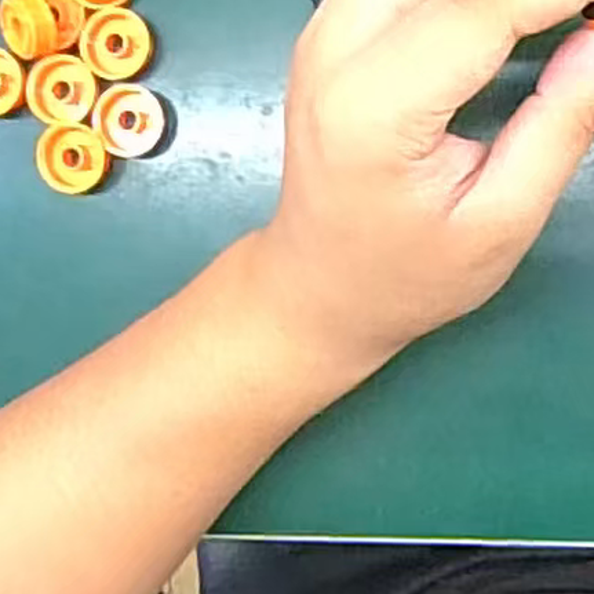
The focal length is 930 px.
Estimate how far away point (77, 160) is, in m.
0.346
